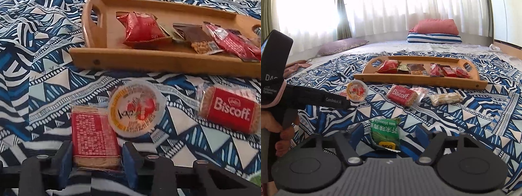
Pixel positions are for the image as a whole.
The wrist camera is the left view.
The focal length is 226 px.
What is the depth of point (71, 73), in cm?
25.7
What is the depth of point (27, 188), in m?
0.072
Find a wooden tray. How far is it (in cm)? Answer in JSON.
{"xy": [188, 67], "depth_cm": 26.0}
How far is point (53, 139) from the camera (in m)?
0.178
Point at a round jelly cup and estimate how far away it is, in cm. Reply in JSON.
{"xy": [136, 111], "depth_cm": 18.1}
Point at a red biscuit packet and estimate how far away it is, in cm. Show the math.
Position in the image: (93, 136)
Endpoints: (71, 138), (116, 137)
Size in the image = sqrt((116 - 71)**2 + (138 - 137)**2) = 45 px
Physical size ~ 3.0 cm
Depth = focal length * physical size / size in the image = 226 * 3.0 / 45 = 15.1 cm
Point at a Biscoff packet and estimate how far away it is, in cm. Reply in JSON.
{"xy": [231, 109], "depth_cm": 18.9}
